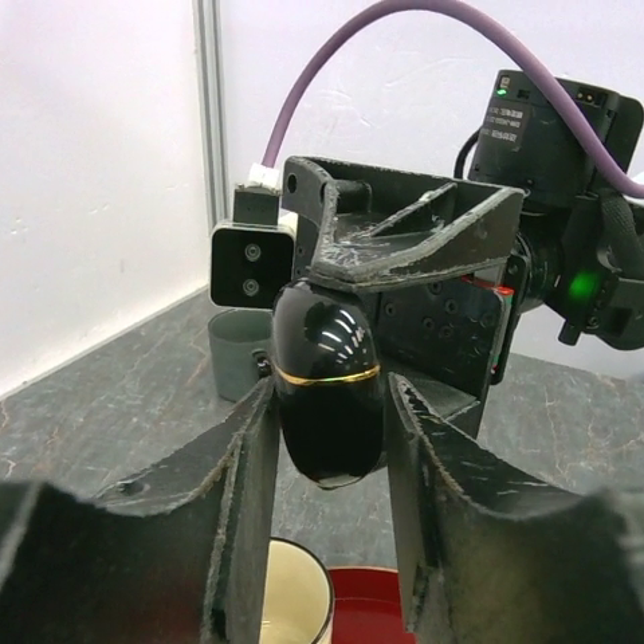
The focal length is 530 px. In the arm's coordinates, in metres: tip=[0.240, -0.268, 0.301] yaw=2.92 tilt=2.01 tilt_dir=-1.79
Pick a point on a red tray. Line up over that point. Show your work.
Red tray: pixel (366, 616)
Spot straight below the gripper: (334, 389)
Offset right in the image ≈ 0.022 m
Offset up in the image ≈ 0.132 m, after correcting for the viewing angle (in raw pixels, the point is below the landing spot)
Image right, in the arm's axes = (cos(yaw), sin(yaw)) = (cos(2.92), sin(2.92)) = (-0.976, 0.220)
Image up, in the arm's axes = (-sin(yaw), cos(yaw)) = (-0.220, -0.976)
Move = offset right × image right + offset up × image up = 0.022 × (-0.976, 0.220) + 0.132 × (-0.220, -0.976) = (-0.051, -0.124) m
Goal = tip + move = (0.240, -0.268) + (-0.051, -0.124) = (0.189, -0.392) m
Length of the move = √((-0.051)² + (-0.124)²) = 0.134 m
Lined up to begin with (within 0.02 m)? 0.134 ≥ 0.02, so no
